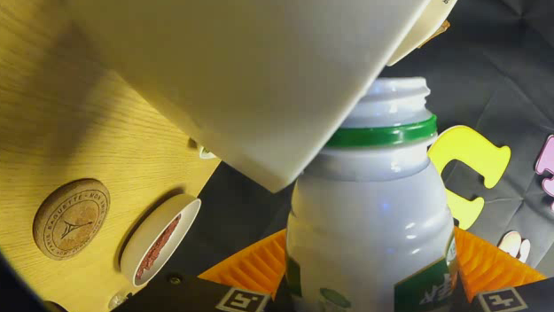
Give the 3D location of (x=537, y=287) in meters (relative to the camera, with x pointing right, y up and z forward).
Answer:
(0.070, -0.053, 0.053)

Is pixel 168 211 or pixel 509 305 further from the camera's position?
pixel 168 211

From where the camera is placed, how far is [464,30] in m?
0.621

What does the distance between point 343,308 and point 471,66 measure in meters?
0.829

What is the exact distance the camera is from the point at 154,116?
210 millimetres

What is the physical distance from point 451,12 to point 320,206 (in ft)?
2.810

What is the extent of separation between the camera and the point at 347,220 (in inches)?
3.01

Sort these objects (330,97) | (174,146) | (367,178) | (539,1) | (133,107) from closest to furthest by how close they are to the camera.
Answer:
(330,97)
(367,178)
(133,107)
(174,146)
(539,1)

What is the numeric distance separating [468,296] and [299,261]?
0.056m

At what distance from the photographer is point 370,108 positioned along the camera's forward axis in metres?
0.072

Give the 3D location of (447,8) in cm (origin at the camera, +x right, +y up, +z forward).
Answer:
(20.6, 21.5, 27.6)

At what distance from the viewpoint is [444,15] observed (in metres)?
0.282

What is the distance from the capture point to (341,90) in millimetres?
50

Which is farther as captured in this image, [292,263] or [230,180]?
[230,180]

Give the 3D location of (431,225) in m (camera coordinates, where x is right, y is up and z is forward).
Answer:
(0.042, -0.025, 0.074)

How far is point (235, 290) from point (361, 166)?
0.202 ft

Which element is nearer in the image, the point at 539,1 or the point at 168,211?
the point at 168,211

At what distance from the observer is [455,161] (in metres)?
0.678

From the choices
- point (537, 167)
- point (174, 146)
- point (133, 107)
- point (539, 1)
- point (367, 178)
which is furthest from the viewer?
point (537, 167)

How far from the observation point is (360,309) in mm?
76

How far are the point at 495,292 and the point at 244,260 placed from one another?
0.092 metres

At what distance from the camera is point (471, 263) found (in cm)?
8.5

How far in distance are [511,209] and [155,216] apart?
94.0 centimetres
